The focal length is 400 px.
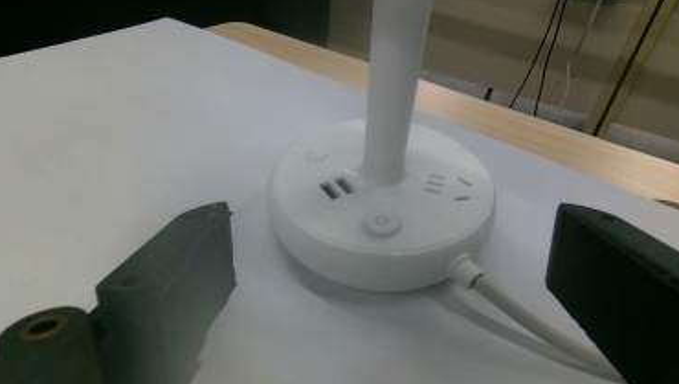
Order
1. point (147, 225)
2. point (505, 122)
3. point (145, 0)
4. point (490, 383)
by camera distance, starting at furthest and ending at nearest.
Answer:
point (145, 0)
point (505, 122)
point (147, 225)
point (490, 383)

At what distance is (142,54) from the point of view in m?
0.399

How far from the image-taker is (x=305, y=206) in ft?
0.602

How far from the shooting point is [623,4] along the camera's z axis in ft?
3.417

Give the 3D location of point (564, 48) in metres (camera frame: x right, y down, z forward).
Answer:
(0.667, -0.424, 1.158)

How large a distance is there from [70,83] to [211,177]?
0.196 metres

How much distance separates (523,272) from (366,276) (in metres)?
0.084

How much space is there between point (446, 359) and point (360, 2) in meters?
1.419

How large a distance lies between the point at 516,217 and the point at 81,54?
1.369 feet

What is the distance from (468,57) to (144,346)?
142.3 centimetres

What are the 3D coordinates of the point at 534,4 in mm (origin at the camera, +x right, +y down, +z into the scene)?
(572, -547, 1145)

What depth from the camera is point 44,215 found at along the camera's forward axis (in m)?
0.218

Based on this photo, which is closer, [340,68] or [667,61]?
[340,68]

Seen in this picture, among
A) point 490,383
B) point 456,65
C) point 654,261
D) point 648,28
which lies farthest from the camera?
point 456,65

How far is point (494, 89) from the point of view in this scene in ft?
4.350

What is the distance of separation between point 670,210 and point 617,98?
3.765 ft

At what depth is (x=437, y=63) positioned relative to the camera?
139.2cm

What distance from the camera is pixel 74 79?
351 millimetres

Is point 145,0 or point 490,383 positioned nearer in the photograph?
point 490,383

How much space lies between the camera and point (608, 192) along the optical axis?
0.803ft

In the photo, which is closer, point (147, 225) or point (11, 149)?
point (147, 225)

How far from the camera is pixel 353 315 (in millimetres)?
173

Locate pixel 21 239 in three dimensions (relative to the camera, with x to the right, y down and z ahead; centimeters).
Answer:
(-15.9, 2.4, 20.4)
